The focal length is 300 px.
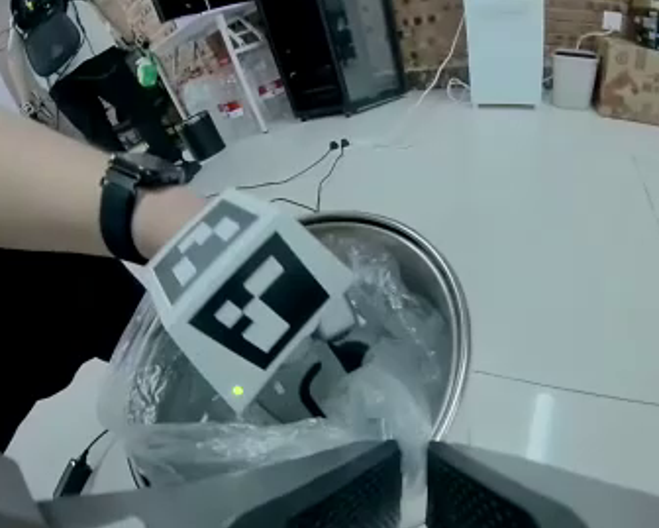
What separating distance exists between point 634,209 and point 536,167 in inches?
11.80

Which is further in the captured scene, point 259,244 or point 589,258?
point 589,258

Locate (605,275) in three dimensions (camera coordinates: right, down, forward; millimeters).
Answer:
(500, 9, 393)

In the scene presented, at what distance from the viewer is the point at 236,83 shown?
1719mm

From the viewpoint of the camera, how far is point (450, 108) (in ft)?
3.960

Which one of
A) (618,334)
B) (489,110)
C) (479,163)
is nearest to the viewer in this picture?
(618,334)

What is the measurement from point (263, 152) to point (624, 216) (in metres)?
1.510

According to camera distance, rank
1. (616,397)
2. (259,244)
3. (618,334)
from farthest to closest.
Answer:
(618,334) > (616,397) > (259,244)

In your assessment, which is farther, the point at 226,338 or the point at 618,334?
the point at 618,334

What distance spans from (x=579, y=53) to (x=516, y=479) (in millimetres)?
1667

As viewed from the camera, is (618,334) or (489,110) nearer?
(618,334)

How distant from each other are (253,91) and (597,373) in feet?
6.851

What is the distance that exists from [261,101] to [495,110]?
139.4 centimetres

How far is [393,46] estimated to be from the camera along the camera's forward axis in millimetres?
1422

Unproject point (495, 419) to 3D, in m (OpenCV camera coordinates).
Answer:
(0.218, 0.214, 0.326)

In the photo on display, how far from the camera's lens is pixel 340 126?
56.17 inches

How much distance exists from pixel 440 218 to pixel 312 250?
1.960 ft

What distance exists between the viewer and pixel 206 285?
11.9 cm

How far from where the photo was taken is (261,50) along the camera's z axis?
1.688 m

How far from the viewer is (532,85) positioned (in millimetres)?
938

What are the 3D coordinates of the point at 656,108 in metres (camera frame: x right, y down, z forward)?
(1.206, -0.686, 0.651)

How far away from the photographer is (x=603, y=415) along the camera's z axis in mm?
255

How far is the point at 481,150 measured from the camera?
0.852m
